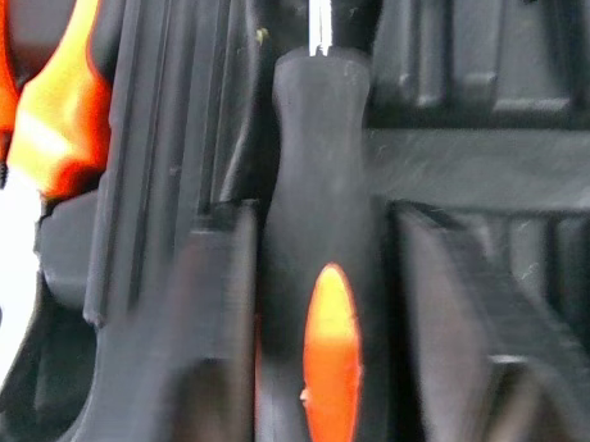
Is the screwdriver seen at (323,306) at less than 4 cm from the camera?
Answer:
No
Point (403,195) vs point (417,390): is the first one nearer the camera?
Answer:
No
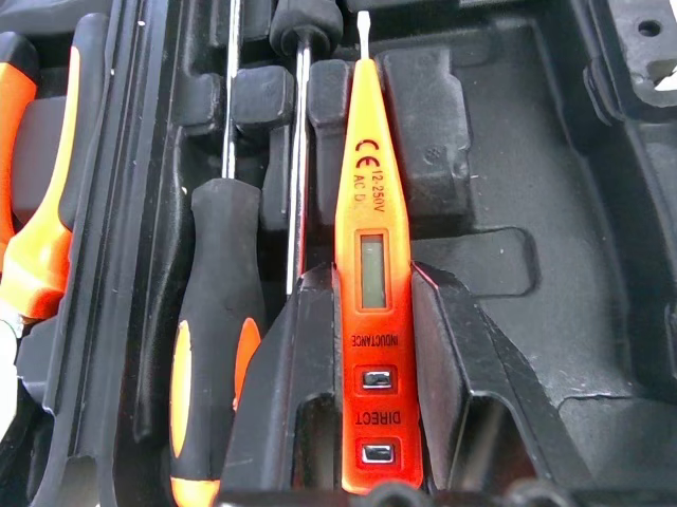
Is point (565,163) at less than 5.8 cm from the camera?
Answer:
No
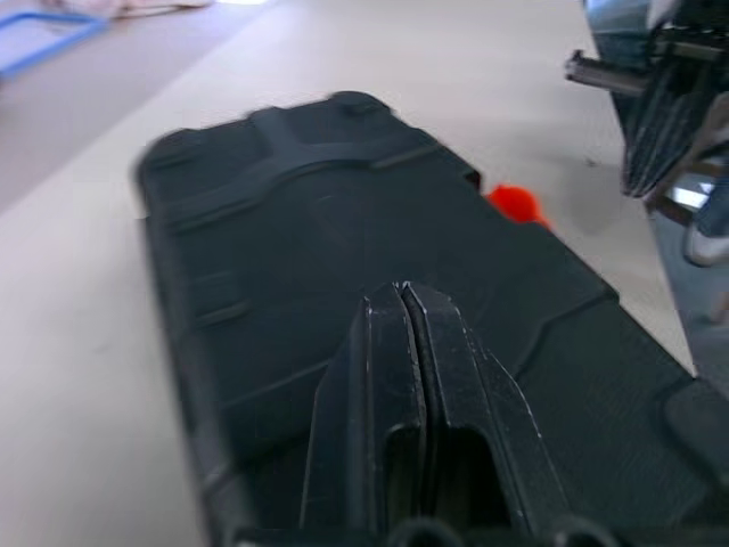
Is the ribbed lid seen at (285,227) at less than 40 cm from the camera?
Answer:
Yes
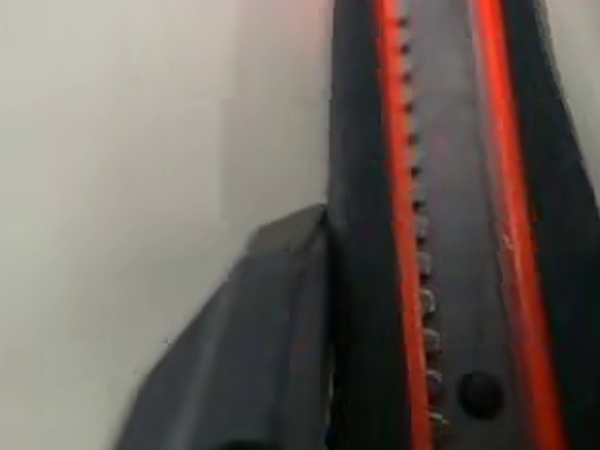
Is point (31,407) at less than 4 cm from the camera?
Answer:
No
